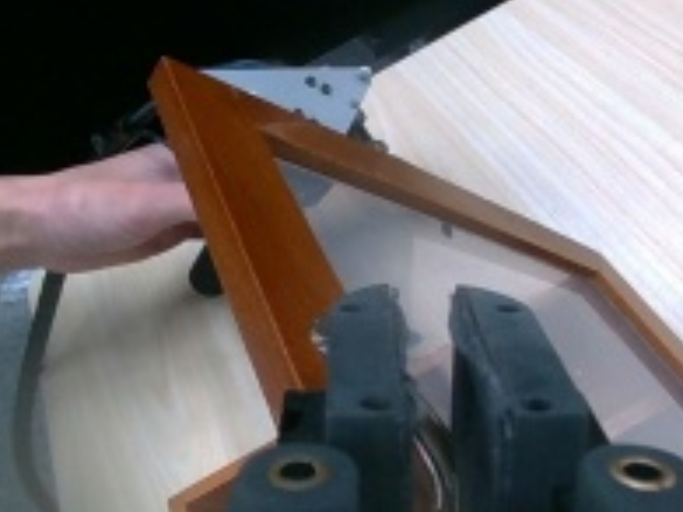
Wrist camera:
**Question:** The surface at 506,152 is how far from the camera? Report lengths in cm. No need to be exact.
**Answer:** 45 cm

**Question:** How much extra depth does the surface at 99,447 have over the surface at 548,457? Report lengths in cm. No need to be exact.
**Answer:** 33 cm

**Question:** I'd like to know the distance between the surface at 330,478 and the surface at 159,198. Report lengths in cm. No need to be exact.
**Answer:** 29 cm

